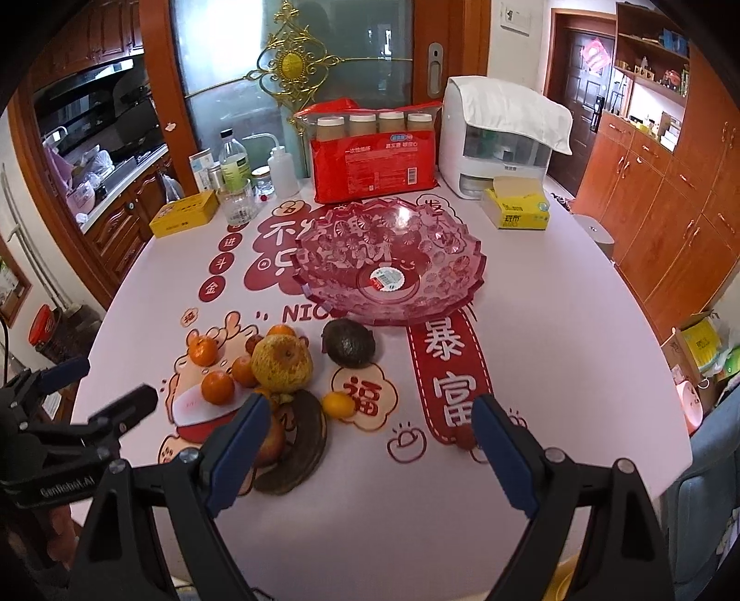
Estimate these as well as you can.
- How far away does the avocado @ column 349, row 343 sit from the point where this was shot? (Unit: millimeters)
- 323 millimeters.
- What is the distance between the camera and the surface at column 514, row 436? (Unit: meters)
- 0.085 meters.
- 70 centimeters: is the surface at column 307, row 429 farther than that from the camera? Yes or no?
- No.
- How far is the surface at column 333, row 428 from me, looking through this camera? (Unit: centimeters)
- 30.7 centimeters.
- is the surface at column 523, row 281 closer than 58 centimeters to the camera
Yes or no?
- Yes.
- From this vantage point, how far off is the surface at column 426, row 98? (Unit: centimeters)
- 55.5 centimeters.
